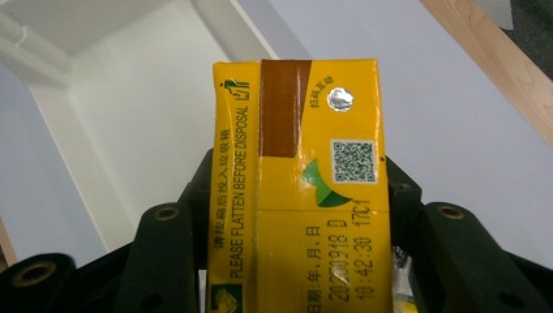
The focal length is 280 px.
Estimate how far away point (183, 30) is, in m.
0.316
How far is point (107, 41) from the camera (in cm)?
31.5
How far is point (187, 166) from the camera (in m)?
0.282
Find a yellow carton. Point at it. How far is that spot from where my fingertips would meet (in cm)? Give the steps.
Where the fingertips would meet: at (298, 172), depth: about 11.2 cm
Yellow carton: at (298, 258), depth: about 6.9 cm
Forward = object depth - fingertip depth = 6.9 - 11.2 = -4.3 cm
Right of the fingertips: about -0.3 cm
Down from the fingertips: about 1.9 cm
Straight-line distance = sqrt(forward^2 + right^2 + down^2) = sqrt((-4.3)^2 + (-0.3)^2 + 1.9^2) = 4.7 cm
